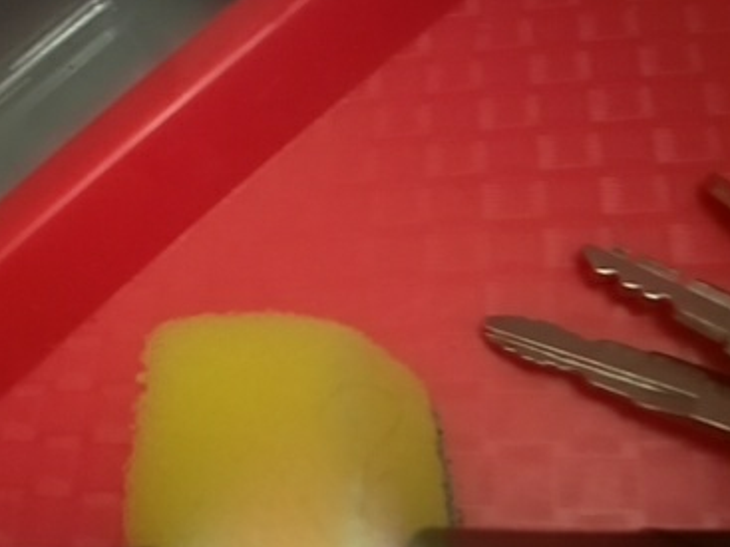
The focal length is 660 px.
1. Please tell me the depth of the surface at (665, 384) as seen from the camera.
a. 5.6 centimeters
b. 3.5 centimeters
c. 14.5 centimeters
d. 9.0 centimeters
d
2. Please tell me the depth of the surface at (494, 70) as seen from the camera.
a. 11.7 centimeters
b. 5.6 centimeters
a
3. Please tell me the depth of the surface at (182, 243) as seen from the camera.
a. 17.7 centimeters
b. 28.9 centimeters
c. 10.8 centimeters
c
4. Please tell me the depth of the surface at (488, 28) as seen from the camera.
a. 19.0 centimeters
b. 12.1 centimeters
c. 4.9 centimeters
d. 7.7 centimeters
b
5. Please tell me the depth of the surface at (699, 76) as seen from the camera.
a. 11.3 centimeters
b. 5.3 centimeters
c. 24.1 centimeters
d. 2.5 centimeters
a
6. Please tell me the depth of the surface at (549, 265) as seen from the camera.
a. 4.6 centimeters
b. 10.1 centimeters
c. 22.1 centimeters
b
